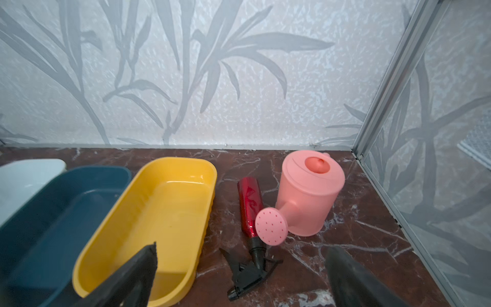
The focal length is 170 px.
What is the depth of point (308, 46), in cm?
39.3
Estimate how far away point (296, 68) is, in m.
0.422
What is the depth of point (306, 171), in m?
0.273
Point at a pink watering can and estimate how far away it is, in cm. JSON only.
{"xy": [309, 191], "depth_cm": 24.8}
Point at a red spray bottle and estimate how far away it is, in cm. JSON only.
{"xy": [249, 207], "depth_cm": 31.8}
